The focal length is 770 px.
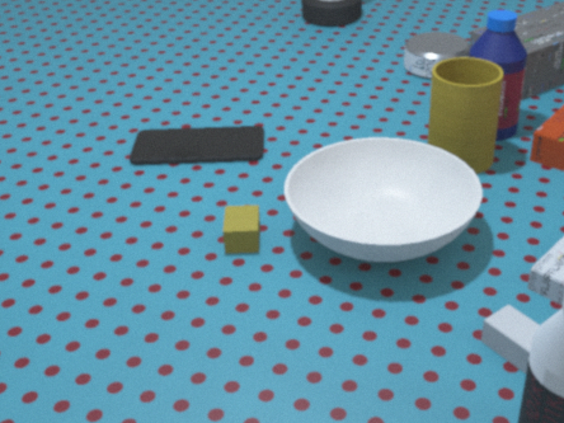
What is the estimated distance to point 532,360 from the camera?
0.454m

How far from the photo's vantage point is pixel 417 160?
751 millimetres

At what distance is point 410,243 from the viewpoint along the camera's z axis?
617mm

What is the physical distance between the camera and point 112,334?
24.44 inches

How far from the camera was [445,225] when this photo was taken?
0.699 meters

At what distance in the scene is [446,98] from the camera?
751 millimetres

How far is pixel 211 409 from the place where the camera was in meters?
0.552

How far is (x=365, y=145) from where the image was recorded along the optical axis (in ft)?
2.492
